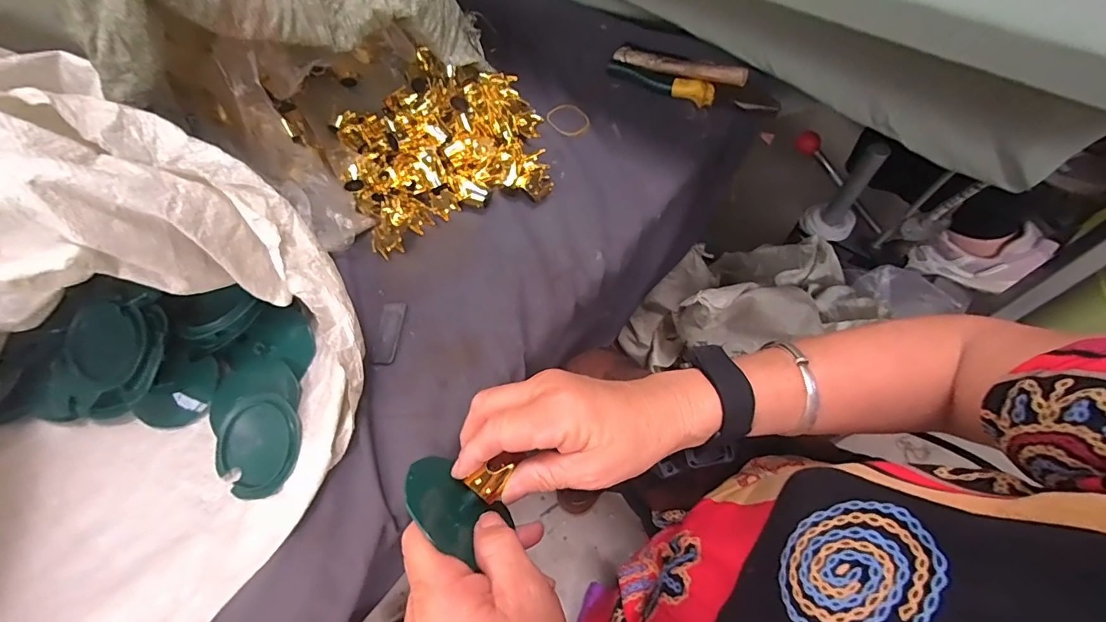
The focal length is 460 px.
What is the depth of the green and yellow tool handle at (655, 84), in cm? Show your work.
Edges: (606, 70), (715, 97)
Real size ≈ 12.6 cm
Apparent size = √((715 − 606)² + (97 − 70)²) = 112 px
Depth = focal length × real size / apparent size = 460 × 12.6 / 112 = 51.8 cm
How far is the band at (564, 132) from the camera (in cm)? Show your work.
Edges: (544, 120), (590, 120)
Real size ≈ 5.0 cm
Apparent size = 590 − 544 = 46 px
Depth = focal length × real size / apparent size = 460 × 5.0 / 46 = 50.0 cm
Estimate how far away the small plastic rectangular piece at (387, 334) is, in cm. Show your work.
Edges: (396, 302), (381, 365)
Real size ≈ 5.8 cm
Apparent size = √((396 − 381)² + (365 − 302)²) = 65 px
Depth = focal length × real size / apparent size = 460 × 5.8 / 65 = 41.0 cm
